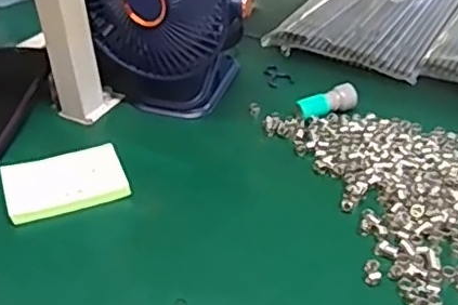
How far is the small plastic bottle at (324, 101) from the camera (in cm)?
62.2
